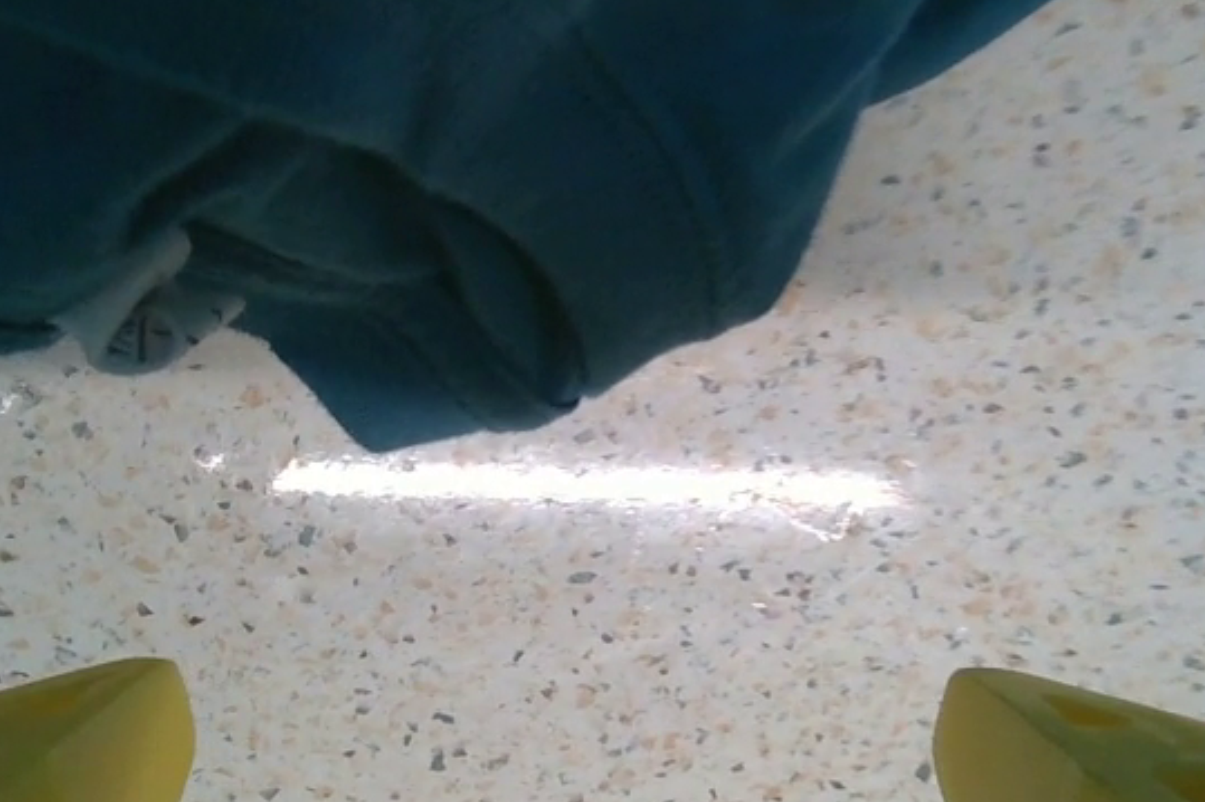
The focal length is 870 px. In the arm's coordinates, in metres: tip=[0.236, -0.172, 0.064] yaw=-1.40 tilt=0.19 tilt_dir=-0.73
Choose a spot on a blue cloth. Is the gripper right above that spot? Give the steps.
Blue cloth: at (497, 121)
Going straight down, the gripper lands at: (514, 480)
Error right in the picture ≈ -0.005 m
Error up in the picture ≈ 0.060 m
Picture right, in the arm's axes = (cos(yaw), sin(yaw)) = (cos(-1.40), sin(-1.40)) = (0.170, -0.985)
Picture up, in the arm's axes = (-sin(yaw), cos(yaw)) = (0.985, 0.170)
Move = error right × picture right + error up × picture up = -0.005 × (0.170, -0.985) + 0.060 × (0.985, 0.170) = (0.058, 0.015) m
New position = tip + move = (0.236, -0.172) + (0.058, 0.015) = (0.294, -0.157) m
Length of the move = √(0.058² + 0.015²) = 0.060 m
Lined up (within 0.02 m)? 0.060 ≥ 0.02, so no
